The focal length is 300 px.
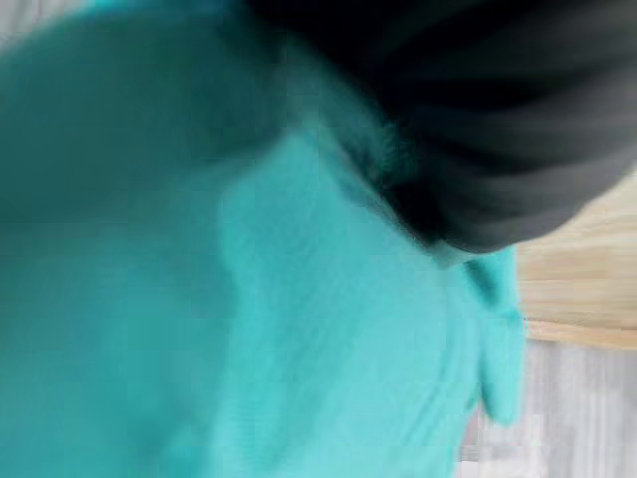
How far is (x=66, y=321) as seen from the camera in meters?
0.048

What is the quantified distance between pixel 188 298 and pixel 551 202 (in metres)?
0.085

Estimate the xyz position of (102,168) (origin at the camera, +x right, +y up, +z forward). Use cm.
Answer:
(-4.4, 1.5, 5.9)

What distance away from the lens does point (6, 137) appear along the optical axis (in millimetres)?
58

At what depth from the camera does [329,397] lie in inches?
2.65

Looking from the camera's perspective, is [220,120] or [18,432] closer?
[18,432]

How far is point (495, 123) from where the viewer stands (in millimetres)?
61

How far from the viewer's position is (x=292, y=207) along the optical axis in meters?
0.066

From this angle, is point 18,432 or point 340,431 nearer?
point 18,432

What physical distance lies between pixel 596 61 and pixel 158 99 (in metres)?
0.083

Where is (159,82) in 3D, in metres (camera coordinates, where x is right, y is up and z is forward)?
(-0.037, 0.037, 0.067)

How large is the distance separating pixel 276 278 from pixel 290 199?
0.017 meters

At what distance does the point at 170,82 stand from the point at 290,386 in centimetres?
7.2

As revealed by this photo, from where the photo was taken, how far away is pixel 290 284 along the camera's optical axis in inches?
2.51

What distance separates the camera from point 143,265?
0.179 feet

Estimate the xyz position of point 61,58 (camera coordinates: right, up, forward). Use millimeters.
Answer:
(-59, 42, 66)

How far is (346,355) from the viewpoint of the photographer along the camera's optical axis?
6.9 centimetres

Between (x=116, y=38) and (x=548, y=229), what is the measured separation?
0.117 metres

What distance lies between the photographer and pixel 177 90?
0.220 feet
